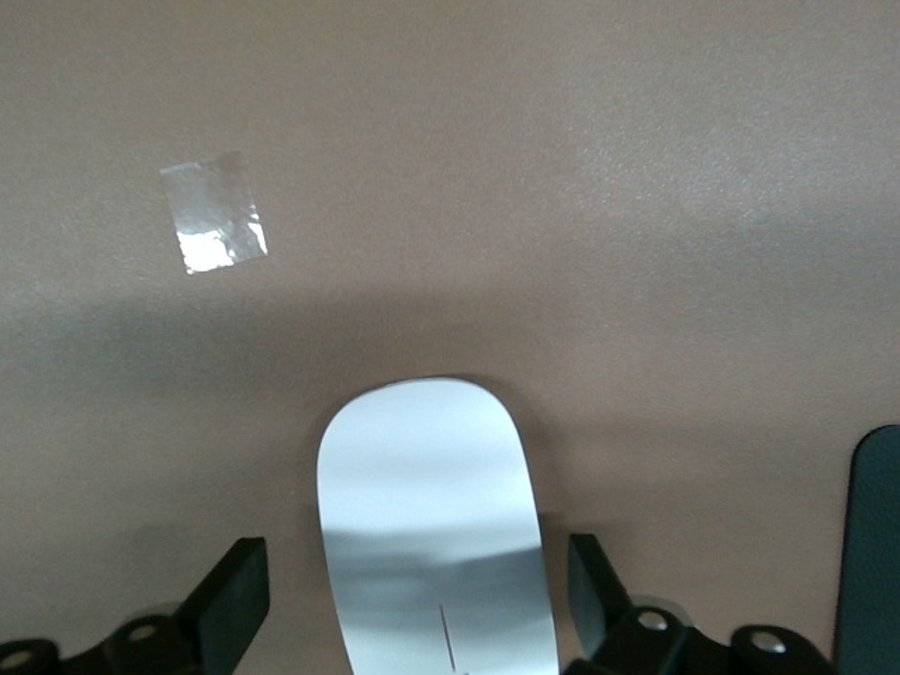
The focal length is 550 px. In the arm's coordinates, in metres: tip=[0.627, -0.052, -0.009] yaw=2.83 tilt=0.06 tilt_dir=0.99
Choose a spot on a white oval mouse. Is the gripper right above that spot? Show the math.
White oval mouse: pixel (429, 521)
Where the gripper would land: (420, 549)
Gap right in the picture ≈ 0.003 m
Gap up in the picture ≈ 0.016 m
Picture right, in the arm's axes = (cos(yaw), sin(yaw)) = (cos(2.83), sin(2.83)) = (-0.952, 0.307)
Picture up, in the arm's axes = (-sin(yaw), cos(yaw)) = (-0.307, -0.952)
Move = gap right × picture right + gap up × picture up = 0.003 × (-0.952, 0.307) + 0.016 × (-0.307, -0.952) = (-0.008, -0.014) m
New position = tip + move = (0.627, -0.052) + (-0.008, -0.014) = (0.619, -0.066) m
Length of the move = √((-0.008)² + (-0.014)²) = 0.016 m
Lined up (within 0.02 m)? 0.016 < 0.02, so yes
